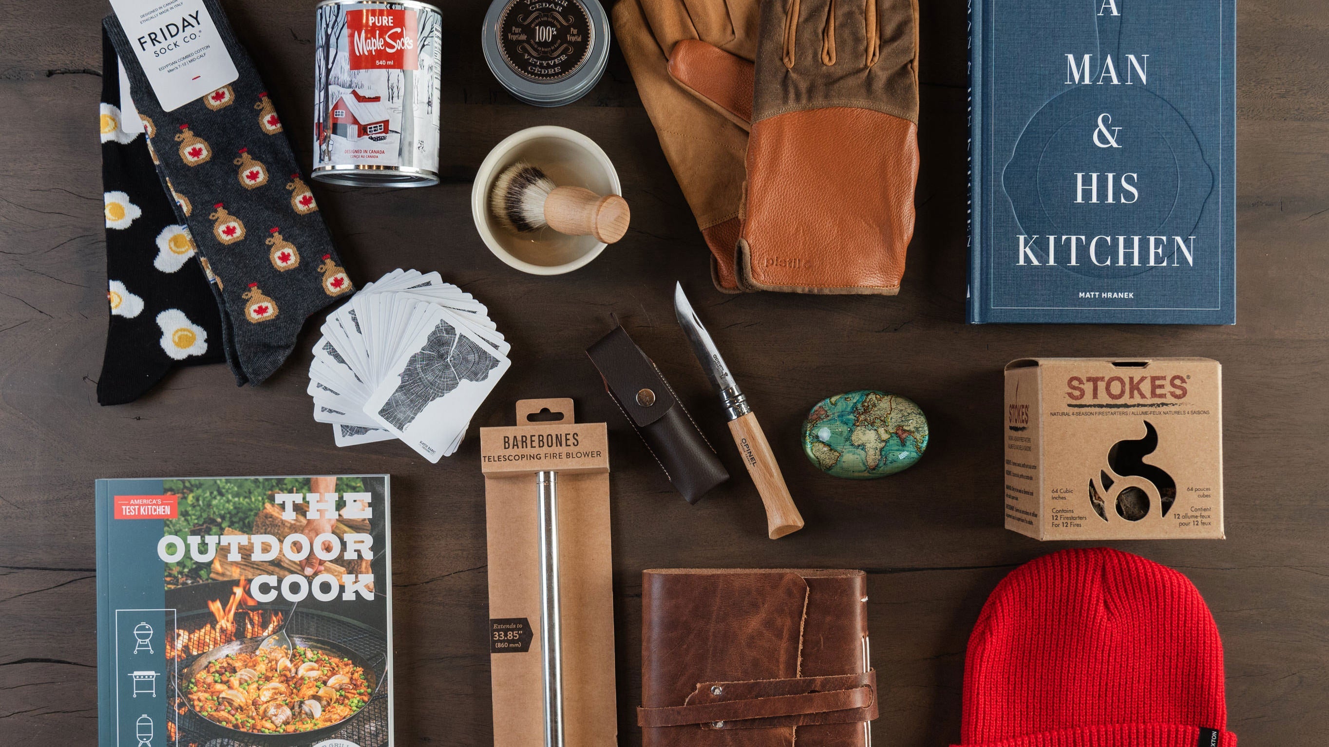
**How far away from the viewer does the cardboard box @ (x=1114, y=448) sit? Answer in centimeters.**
56.8 centimeters.

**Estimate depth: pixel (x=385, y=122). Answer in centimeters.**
56.4 centimeters.

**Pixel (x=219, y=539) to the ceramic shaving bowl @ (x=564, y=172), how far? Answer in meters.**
0.362 meters.

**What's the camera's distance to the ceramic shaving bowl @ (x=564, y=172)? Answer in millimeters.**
606 millimeters.

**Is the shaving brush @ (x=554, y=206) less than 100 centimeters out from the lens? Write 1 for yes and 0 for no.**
1

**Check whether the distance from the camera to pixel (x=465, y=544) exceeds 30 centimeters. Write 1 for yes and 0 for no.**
1

